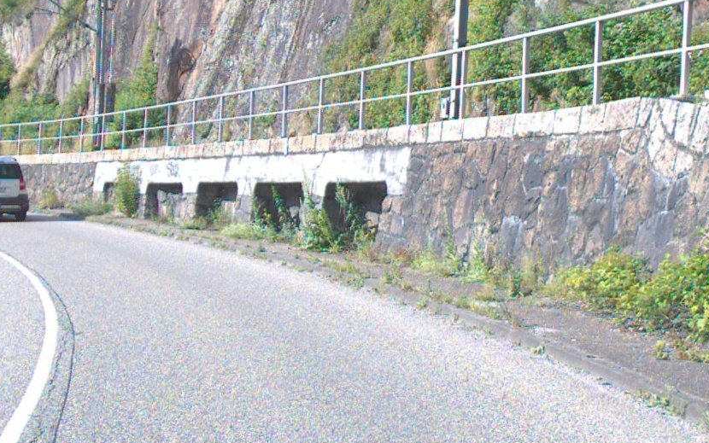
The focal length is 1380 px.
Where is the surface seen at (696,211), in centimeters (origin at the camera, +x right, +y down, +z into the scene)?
(327, -9, 1314)

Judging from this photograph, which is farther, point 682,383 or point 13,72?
point 13,72

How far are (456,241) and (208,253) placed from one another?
7938 millimetres

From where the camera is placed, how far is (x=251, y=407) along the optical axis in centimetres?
960

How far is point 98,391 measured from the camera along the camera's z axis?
10.4m

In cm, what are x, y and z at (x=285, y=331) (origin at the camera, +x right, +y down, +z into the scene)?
(-69, 106, 1403)

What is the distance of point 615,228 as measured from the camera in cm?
1515

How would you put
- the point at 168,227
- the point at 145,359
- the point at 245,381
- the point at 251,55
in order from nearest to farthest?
the point at 245,381
the point at 145,359
the point at 168,227
the point at 251,55

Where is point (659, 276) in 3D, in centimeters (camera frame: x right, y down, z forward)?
(270, 46, 1222)

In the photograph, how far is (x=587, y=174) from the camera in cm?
1625

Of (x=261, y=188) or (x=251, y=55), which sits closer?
(x=261, y=188)

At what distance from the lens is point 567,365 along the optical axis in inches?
449

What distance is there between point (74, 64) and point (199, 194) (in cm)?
4104

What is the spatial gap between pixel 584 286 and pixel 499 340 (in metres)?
1.96

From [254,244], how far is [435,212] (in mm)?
7296

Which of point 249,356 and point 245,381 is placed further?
point 249,356

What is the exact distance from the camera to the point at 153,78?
60.8 m

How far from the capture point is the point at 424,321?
14.9 metres

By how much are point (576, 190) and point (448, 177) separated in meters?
3.87

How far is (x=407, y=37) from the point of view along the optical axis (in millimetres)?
40144

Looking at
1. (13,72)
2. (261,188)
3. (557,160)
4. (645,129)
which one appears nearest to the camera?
(645,129)

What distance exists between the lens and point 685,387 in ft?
31.4

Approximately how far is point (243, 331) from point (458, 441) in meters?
6.00
